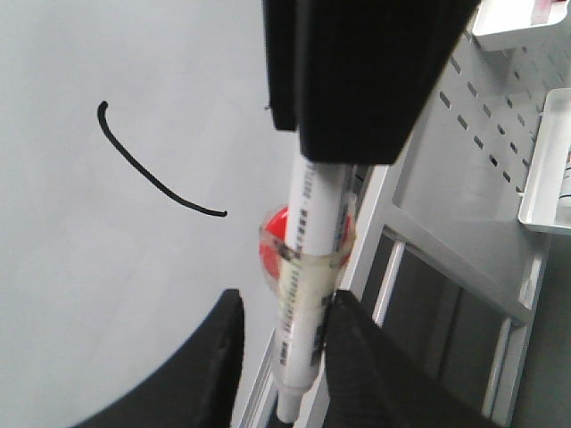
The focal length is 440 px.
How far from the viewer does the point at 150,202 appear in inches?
8.93

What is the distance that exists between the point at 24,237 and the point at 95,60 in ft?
0.282

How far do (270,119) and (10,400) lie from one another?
194 mm

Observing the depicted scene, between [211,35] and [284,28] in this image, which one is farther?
[211,35]

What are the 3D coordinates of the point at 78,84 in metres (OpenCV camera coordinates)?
(-0.095, -0.051, 0.202)

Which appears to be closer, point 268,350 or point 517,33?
point 268,350

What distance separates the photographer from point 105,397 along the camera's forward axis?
0.712 ft

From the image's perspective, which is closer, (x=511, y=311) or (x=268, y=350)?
(x=268, y=350)

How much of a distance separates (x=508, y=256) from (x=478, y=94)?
0.681 feet

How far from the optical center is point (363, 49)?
0.243 ft

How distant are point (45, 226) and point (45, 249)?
1.0 cm

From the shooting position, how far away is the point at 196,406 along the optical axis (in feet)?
0.214

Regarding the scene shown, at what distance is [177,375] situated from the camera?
7.4 cm

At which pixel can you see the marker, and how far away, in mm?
[308, 232], 104 mm

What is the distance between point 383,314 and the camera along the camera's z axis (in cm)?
37.0

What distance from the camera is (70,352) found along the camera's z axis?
0.205 metres

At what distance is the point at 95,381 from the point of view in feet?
0.699

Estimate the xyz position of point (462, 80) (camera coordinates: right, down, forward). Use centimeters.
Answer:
(17.8, -11.6, 44.7)
